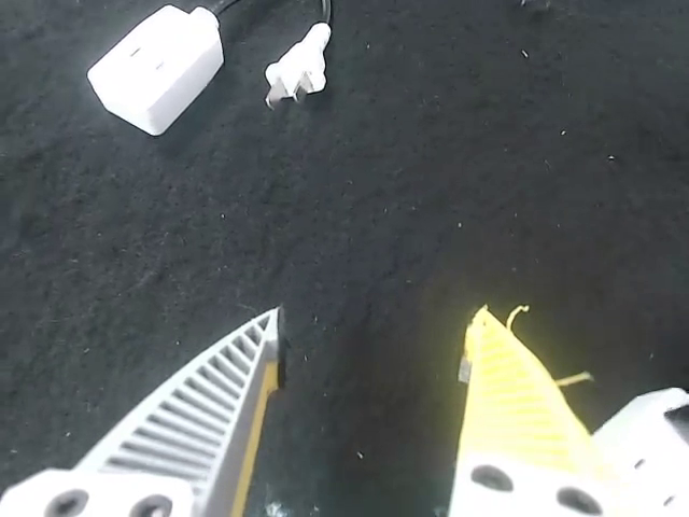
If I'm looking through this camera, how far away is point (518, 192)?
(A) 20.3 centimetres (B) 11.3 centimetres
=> A
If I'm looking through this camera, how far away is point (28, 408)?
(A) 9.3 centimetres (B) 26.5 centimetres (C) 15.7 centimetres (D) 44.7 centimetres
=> C
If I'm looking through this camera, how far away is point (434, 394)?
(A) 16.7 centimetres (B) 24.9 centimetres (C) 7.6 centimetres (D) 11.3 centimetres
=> A
